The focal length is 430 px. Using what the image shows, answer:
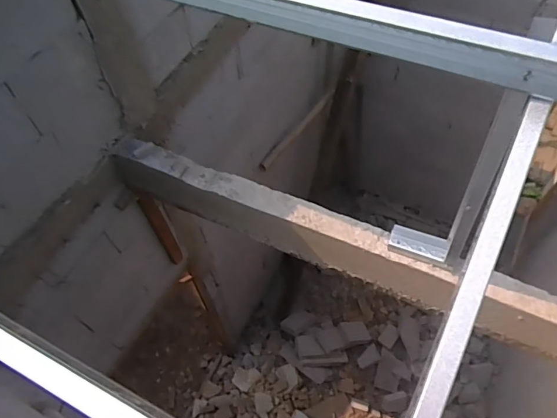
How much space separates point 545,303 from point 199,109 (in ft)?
5.269

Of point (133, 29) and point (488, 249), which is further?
point (133, 29)

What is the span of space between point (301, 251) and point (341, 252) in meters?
0.154

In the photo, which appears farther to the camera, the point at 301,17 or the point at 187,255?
the point at 187,255

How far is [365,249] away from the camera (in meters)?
1.318

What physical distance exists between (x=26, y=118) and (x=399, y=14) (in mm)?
1098

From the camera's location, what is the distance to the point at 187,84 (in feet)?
6.289

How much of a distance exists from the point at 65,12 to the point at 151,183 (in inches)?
25.16

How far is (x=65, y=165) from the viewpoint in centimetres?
145.5

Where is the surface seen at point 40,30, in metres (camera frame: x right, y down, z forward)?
(-0.665, -0.500, 1.213)

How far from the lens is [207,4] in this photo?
0.857m

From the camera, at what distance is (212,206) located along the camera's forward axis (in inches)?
61.64

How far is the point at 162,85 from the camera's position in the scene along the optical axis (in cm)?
174.1

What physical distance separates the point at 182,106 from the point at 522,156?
1.554m

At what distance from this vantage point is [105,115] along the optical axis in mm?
1539

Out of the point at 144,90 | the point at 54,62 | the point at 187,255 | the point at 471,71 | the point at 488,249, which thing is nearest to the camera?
the point at 488,249

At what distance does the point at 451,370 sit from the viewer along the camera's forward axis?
1.902ft

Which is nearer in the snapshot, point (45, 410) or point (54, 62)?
point (45, 410)

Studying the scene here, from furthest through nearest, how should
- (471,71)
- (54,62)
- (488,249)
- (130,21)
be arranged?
(130,21), (54,62), (471,71), (488,249)

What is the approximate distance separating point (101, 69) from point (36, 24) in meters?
0.257

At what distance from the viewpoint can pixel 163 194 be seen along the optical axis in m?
1.687

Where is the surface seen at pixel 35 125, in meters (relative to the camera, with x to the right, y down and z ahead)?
(-0.730, -0.249, 1.303)

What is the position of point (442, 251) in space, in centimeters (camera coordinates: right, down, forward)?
(48.4, 12.7, 128.4)
